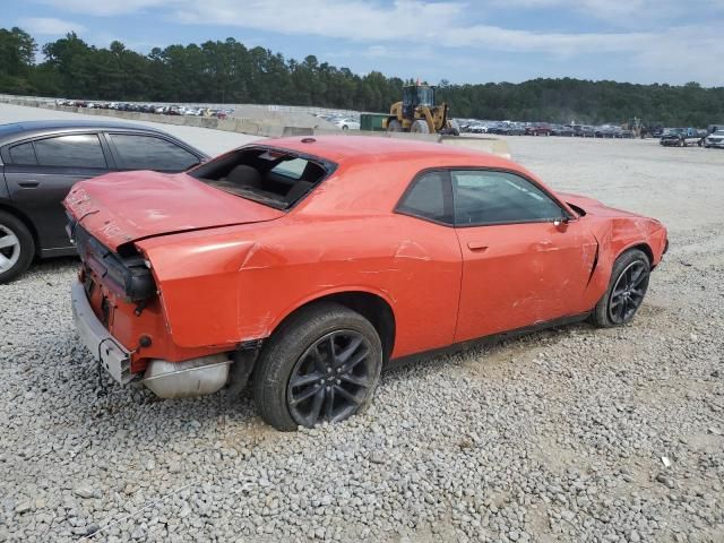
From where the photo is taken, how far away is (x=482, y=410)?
3.67 m

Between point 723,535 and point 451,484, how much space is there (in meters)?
1.24

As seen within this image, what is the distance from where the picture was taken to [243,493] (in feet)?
9.14

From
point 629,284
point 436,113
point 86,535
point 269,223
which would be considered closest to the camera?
point 86,535

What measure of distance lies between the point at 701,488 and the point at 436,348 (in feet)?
5.22

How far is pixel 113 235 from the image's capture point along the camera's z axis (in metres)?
2.86

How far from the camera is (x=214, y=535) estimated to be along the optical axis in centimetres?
252

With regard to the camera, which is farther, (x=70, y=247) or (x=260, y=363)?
(x=70, y=247)

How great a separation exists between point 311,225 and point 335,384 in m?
0.90

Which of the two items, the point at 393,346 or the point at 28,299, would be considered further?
the point at 28,299

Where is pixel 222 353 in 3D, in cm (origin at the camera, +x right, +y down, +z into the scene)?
(-69, 40, 292)

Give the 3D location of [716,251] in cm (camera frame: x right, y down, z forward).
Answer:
(502, -28, 839)

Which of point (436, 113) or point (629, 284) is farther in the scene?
point (436, 113)

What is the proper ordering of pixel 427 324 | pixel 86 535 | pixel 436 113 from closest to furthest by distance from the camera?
1. pixel 86 535
2. pixel 427 324
3. pixel 436 113

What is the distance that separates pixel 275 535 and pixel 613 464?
1.86m

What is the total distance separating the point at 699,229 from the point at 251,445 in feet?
31.2

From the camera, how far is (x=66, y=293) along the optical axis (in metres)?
5.38

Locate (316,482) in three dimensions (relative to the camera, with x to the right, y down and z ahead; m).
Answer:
(-0.22, 1.03, 2.89)

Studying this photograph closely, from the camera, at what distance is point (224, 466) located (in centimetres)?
298

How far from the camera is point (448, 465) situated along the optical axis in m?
3.09

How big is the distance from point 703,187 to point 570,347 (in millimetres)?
14495

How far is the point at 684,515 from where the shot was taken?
285 cm

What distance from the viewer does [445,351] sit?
12.6 feet
